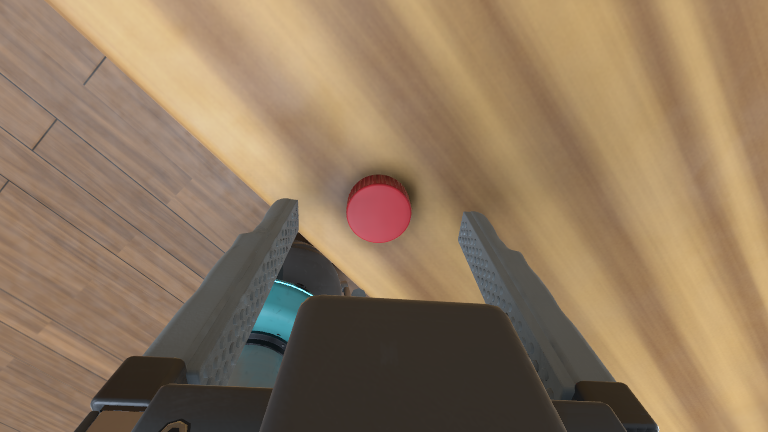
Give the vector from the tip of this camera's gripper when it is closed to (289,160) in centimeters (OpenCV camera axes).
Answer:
(-4.8, -3.1, 0.6)

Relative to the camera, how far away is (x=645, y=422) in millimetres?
68

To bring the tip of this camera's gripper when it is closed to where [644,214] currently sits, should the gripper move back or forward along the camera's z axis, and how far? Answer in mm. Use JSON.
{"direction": "forward", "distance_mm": 28}

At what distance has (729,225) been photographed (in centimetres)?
20.2

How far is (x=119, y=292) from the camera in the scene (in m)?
1.127

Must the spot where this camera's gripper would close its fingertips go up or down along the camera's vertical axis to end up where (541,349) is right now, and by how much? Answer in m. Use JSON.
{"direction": "down", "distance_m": 0.033}

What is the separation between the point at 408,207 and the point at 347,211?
31mm

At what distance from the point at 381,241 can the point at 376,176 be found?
0.035 meters

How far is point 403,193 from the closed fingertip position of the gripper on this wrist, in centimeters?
1.8

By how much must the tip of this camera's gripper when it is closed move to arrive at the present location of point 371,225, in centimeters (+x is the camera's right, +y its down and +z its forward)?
(-0.5, 0.3, 0.6)

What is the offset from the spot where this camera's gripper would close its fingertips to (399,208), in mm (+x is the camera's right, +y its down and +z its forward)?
(10, -6, 3)

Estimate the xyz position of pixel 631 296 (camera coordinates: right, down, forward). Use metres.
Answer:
(0.163, 0.053, 0.222)

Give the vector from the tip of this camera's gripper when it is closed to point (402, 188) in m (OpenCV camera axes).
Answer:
(0.011, -0.016, 0.006)

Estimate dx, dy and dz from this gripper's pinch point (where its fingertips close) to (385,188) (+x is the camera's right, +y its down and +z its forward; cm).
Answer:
(0.3, -1.6, -0.2)

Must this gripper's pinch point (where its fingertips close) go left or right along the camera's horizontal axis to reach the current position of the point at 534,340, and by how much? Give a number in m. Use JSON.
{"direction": "right", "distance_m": 0.043}

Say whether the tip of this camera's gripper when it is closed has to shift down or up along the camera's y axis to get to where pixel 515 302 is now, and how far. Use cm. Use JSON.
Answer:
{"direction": "down", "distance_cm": 2.5}

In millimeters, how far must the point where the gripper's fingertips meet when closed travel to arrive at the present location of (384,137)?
43

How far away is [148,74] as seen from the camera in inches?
6.13

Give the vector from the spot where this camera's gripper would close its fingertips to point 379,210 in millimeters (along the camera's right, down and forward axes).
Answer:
(-1, -5, 3)

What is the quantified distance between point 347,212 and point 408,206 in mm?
31
